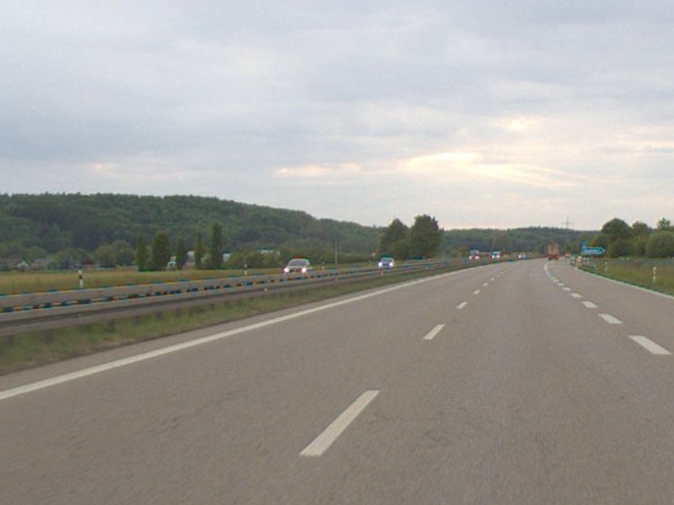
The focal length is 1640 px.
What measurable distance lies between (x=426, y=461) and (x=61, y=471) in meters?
2.64

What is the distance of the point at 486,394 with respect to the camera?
719 inches

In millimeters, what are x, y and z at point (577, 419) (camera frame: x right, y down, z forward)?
(2278, 1509, 15447)

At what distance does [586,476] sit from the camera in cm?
1144

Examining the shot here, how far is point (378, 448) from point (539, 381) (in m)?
7.06

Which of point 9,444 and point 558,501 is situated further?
point 9,444

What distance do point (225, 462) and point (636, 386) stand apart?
8.15 m

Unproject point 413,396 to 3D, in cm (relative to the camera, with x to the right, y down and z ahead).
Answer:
(85, 152, 1815)

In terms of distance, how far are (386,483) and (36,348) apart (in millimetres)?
14637

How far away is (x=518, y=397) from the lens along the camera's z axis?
17907mm

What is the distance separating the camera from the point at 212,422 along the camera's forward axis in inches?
610

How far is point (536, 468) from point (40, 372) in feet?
38.6

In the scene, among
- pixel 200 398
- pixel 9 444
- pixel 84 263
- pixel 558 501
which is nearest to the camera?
pixel 558 501

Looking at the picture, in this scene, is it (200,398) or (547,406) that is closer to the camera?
(547,406)

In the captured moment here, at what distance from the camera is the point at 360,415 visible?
52.5 ft

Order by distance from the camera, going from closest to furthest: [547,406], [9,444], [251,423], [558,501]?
[558,501], [9,444], [251,423], [547,406]

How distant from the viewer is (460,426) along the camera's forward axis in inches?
588

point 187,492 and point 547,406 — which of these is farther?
point 547,406

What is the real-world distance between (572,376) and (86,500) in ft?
36.8

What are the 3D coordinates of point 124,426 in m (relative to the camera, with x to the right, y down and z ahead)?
(-1.89, 1.49, 15.15)

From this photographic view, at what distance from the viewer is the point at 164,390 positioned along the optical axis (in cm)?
1923

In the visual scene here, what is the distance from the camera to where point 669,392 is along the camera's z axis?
18.5 m

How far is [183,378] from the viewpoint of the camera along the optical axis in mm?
21059
